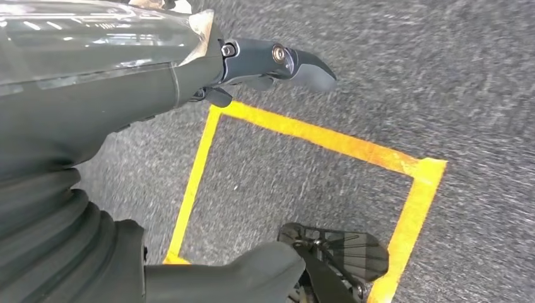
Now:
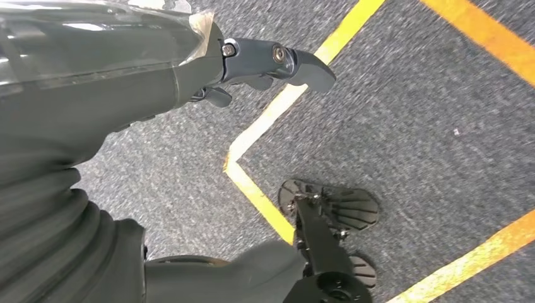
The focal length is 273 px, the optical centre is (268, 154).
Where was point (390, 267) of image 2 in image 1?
out of view
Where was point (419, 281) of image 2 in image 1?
out of view
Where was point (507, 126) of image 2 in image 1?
out of view
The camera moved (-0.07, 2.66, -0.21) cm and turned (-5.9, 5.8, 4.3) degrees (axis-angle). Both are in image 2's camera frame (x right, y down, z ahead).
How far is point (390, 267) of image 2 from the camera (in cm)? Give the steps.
Match in image 1: out of view, so can't triangulate
Depth ≈ 29.9 cm
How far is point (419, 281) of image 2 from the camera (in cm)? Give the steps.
Match in image 1: out of view, so can't triangulate
Depth ≈ 29.3 cm
